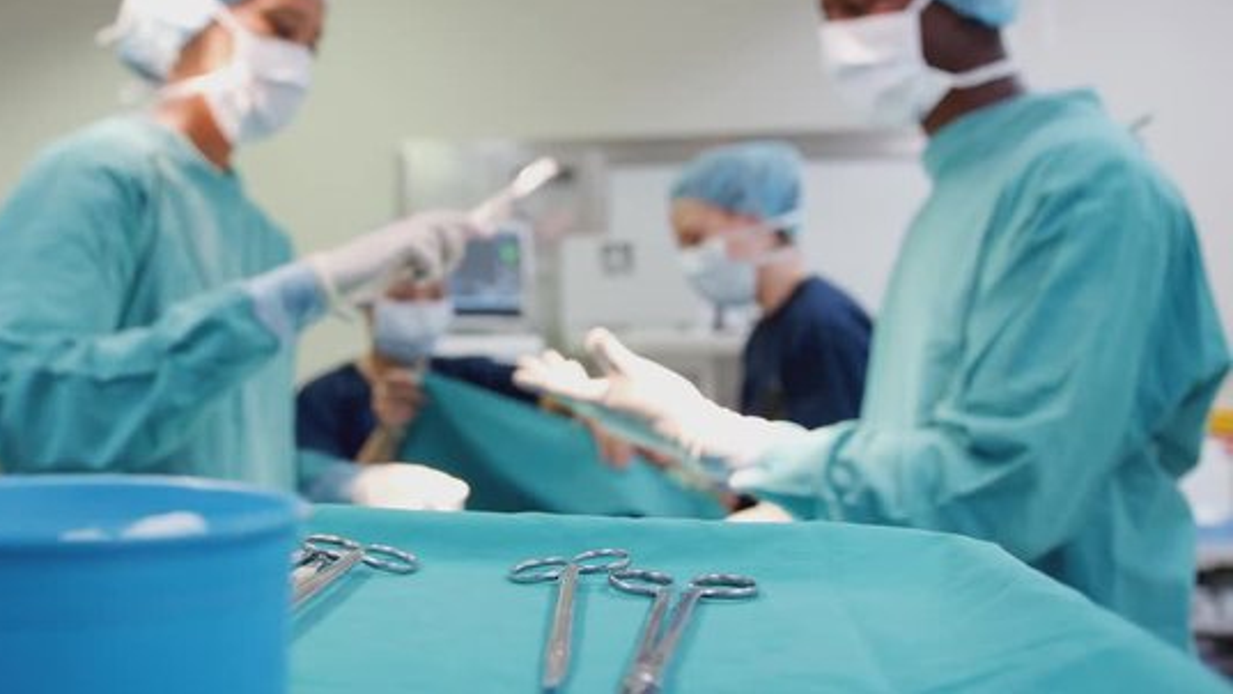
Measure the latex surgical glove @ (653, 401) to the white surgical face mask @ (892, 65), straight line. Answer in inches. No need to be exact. 25 inches
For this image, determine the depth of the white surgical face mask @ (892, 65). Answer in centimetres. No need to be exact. 178 centimetres
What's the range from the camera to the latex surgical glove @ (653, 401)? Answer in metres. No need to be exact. 1.32 metres
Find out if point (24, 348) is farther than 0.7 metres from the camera yes
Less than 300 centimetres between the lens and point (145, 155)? yes
